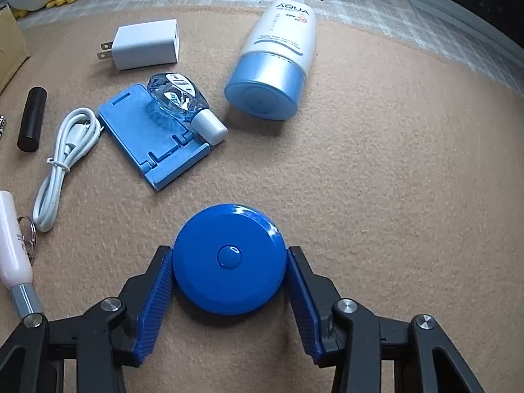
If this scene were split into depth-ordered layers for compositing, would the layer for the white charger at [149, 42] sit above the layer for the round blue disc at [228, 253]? no
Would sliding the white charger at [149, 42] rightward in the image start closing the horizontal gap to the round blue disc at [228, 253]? yes
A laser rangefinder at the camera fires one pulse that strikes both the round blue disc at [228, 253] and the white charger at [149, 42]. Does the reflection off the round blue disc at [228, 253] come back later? no
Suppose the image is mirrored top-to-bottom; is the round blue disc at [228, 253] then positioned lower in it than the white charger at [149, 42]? no
